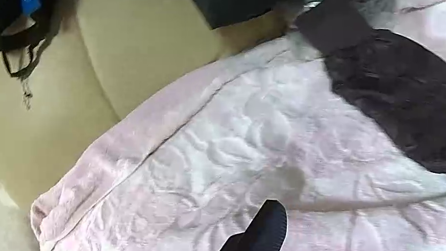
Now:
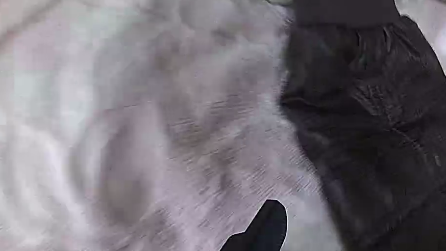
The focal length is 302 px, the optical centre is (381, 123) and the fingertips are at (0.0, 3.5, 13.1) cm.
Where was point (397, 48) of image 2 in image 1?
[376, 44]
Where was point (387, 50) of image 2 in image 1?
[373, 48]
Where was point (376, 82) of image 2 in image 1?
[376, 65]
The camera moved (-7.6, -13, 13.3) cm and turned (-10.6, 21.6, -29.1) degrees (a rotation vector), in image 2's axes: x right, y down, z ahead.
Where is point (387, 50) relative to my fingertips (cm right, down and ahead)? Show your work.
In image 1: (373, 48)
Lens distortion: small
Without the rotation = (373, 48) rotated by (10.6, -21.6, 29.1) degrees = (312, -44)
Disparity in y = -44 - 50 = -94 px
Pixels from centre = -44 - 123 = -167 px
Depth = (focal length * move down - pixels from centre * move ahead) / disparity = (302 * (-13) - (-167) * 13.3) / (-94) = (-3926 - (-2221.1)) / (-94) = -1704.9 / (-94) = 18.1 cm
Right of the camera = (x - centre x) * depth / focal length = (387 - 381) * 18.1 / 302 = 0.4 cm
Down from the camera = (y - centre y) * depth / focal length = (50 - 123) * 18.1 / 302 = -4.4 cm
From the fingertips = (right, down, depth) - fingertips = (0.4, -4.4, 18.1) - (0.0, 3.5, 13.1) = (0.4, -7.9, 5.0) cm
Between the fingers? no
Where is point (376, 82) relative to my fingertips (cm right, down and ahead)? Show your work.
In image 1: (376, 65)
Lens distortion: small
Without the rotation = (376, 65) rotated by (10.6, -21.6, 29.1) degrees = (306, -25)
Disparity in y = -25 - 82 = -107 px
Pixels from centre = -25 - 123 = -148 px
Depth = (focal length * move down - pixels from centre * move ahead) / disparity = (302 * (-13) - (-148) * 13.3) / (-107) = (-3926 - (-1968.4)) / (-107) = -1957.6 / (-107) = 18.3 cm
Right of the camera = (x - centre x) * depth / focal length = (376 - 381) * 18.3 / 302 = -0.3 cm
Down from the camera = (y - centre y) * depth / focal length = (82 - 123) * 18.3 / 302 = -2.5 cm
From the fingertips = (right, down, depth) - fingertips = (-0.3, -2.5, 18.3) - (0.0, 3.5, 13.1) = (-0.3, -6.0, 5.2) cm
Between the fingers? no
